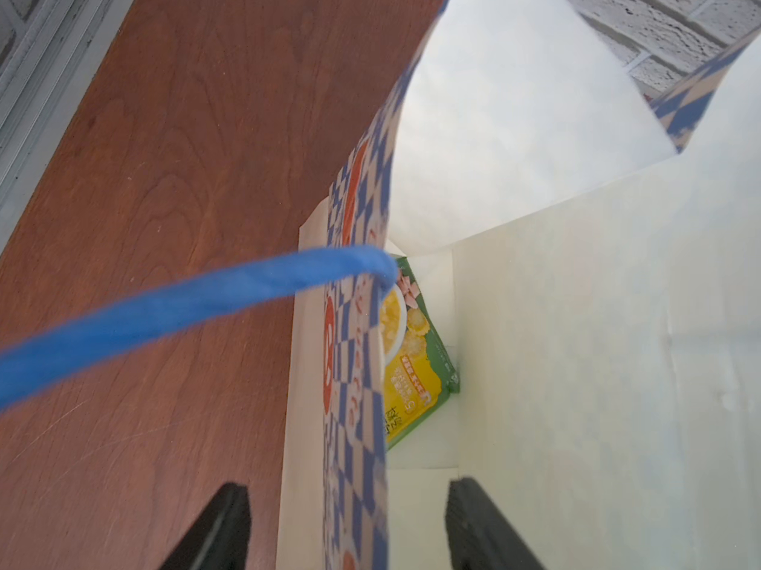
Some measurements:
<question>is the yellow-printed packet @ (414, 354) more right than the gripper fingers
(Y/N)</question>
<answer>Y</answer>
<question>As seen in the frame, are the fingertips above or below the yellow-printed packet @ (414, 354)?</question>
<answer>below</answer>
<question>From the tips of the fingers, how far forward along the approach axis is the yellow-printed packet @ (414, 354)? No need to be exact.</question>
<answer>21 cm</answer>
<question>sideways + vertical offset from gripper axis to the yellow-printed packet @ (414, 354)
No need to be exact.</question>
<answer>right: 5 cm, down: 13 cm</answer>
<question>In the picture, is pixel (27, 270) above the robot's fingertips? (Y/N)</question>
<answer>Y</answer>
